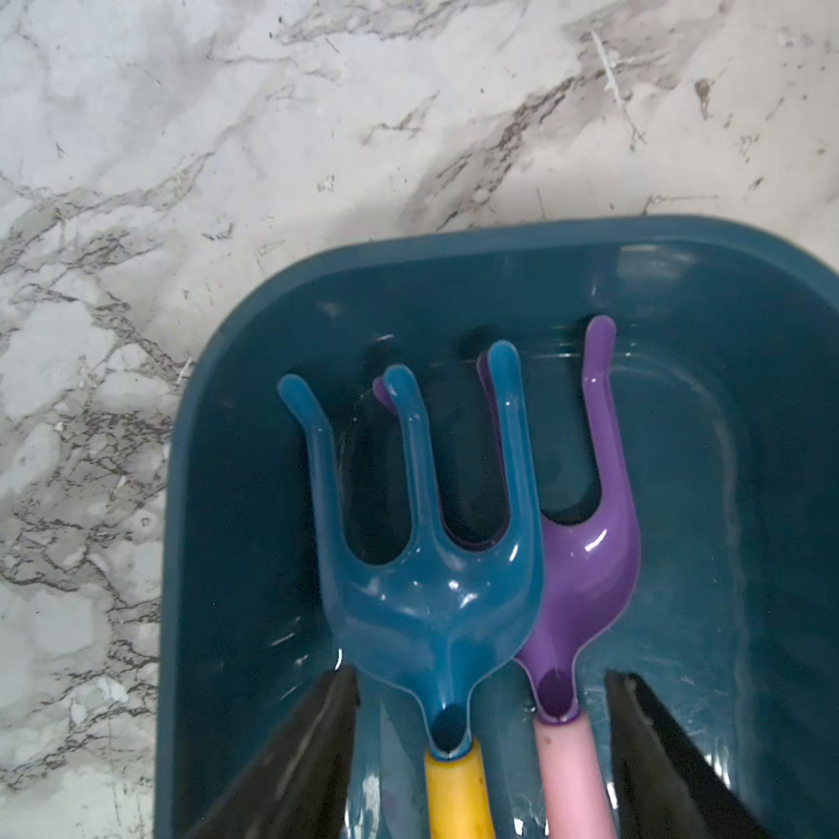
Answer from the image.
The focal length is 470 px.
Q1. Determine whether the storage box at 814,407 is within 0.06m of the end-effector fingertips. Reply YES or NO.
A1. NO

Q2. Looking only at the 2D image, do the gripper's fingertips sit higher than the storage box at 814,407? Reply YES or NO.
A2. NO

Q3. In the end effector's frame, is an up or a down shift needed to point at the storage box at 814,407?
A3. up

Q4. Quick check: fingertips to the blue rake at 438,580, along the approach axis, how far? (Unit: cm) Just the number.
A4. 3.1

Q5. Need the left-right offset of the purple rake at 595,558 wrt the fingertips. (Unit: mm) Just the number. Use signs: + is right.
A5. 36

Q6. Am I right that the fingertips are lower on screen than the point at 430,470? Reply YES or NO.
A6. YES

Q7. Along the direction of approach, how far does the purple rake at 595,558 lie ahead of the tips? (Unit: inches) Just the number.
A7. 1.8

